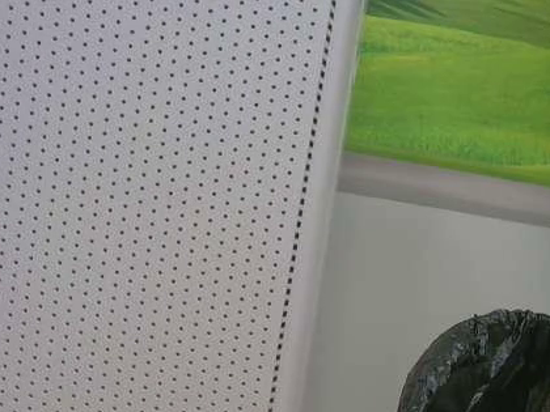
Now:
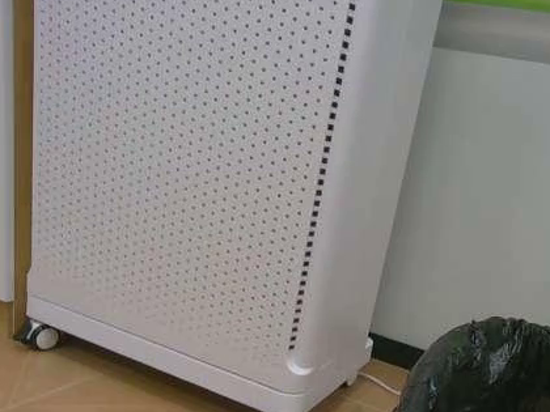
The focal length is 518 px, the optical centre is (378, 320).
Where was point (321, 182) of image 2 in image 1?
[280, 357]
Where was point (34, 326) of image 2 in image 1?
out of view
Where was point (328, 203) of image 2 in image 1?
[287, 377]
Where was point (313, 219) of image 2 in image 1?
[273, 395]
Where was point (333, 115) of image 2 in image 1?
[290, 291]
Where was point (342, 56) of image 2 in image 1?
[298, 235]
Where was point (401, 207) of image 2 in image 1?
hidden
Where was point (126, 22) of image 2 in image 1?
[15, 188]
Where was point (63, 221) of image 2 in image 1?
out of view
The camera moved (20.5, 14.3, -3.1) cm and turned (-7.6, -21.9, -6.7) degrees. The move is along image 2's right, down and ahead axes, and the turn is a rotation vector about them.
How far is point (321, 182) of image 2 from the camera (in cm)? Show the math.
In image 1: (280, 357)
Lens distortion: small
Without the rotation = (280, 357) rotated by (7.6, 21.9, 6.7) degrees = (481, 288)
Shift in x = 481 - 321 = 160 px
Pixels from centre = 481 - 378 = 103 px
Depth = (focal length * move right - pixels from centre * move ahead) / shift = (518 * 20.5 - 103 * (-3.1)) / 160 = (10619 - (-319.3)) / 160 = 10938.3 / 160 = 68.4 cm
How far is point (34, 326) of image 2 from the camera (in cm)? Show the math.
In image 1: out of view, so can't triangulate
Depth by eye ~ 92.0 cm
